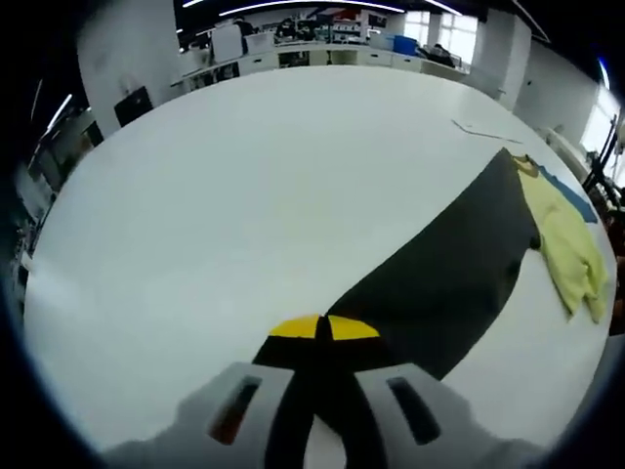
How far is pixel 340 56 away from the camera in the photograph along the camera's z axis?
184.7cm

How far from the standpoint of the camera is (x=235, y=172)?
214 millimetres

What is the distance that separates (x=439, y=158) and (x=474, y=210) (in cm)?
9.4

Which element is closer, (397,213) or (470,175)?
(397,213)

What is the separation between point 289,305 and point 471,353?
139 millimetres

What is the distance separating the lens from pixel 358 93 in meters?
0.38

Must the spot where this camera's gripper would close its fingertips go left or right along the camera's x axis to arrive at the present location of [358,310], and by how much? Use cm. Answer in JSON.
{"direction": "right", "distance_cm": 2.6}

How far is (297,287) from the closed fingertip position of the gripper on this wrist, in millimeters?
21

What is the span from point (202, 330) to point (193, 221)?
4.20 inches

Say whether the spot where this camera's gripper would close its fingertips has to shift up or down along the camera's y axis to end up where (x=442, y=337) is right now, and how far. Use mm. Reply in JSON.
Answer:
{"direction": "down", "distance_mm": 22}

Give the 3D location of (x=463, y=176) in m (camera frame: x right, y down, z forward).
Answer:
(0.179, -0.066, 0.209)

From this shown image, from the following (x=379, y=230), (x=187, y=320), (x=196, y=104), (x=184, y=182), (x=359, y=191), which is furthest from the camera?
(x=196, y=104)

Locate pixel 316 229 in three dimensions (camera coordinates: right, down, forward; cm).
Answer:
(-0.4, 0.0, 16.6)

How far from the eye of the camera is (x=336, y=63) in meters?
2.04

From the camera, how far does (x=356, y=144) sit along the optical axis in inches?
9.48

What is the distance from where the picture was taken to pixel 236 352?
0.11m

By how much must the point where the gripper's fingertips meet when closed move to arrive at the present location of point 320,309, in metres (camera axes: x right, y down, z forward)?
(0.002, 0.002, 0.004)

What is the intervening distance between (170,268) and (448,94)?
80.3 centimetres

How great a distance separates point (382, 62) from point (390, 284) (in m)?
2.37

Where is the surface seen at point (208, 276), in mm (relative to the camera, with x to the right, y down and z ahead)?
(-89, 37, 142)

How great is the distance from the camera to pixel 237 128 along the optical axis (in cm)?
28.5

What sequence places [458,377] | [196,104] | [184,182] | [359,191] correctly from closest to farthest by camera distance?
[458,377] → [359,191] → [184,182] → [196,104]

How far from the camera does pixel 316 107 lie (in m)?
0.32

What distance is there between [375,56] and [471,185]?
2.20 m

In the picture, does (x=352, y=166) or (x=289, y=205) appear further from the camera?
(x=352, y=166)

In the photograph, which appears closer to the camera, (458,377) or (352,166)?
(458,377)

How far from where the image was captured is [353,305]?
0.12m
